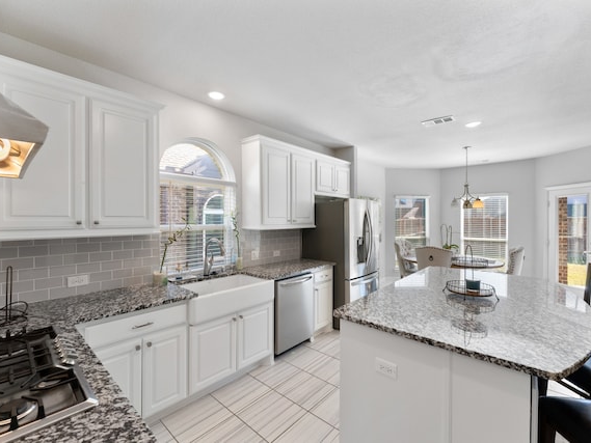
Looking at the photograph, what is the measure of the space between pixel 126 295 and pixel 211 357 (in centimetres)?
84

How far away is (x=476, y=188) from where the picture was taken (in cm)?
625

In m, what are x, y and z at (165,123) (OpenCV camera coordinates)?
(-1.23, -0.93, 2.68)

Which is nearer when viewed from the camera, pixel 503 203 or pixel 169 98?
pixel 169 98

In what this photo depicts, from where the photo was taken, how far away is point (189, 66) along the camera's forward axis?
2253 mm

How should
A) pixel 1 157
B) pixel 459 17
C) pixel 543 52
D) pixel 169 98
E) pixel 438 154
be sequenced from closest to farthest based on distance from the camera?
pixel 1 157 < pixel 459 17 < pixel 543 52 < pixel 169 98 < pixel 438 154

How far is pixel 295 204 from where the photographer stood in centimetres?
361

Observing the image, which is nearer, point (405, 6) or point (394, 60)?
point (405, 6)

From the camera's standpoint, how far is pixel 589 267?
1898 mm

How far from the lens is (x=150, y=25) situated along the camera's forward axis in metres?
1.78

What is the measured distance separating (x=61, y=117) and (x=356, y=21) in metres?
1.97

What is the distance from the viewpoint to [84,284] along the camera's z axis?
2.20 m

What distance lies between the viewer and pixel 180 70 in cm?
230

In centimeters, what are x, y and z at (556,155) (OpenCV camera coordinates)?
(482, -123, 506)

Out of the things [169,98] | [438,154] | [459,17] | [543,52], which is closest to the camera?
[459,17]

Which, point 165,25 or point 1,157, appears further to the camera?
point 165,25

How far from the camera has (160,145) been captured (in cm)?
266

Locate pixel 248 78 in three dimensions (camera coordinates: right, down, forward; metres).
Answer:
(-0.40, -1.23, 2.41)

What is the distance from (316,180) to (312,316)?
1.82 metres

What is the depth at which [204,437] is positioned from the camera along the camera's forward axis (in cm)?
197

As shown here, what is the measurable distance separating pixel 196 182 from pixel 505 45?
2.83 metres

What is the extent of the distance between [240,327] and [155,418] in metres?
0.87

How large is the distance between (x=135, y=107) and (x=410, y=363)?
2.48 m
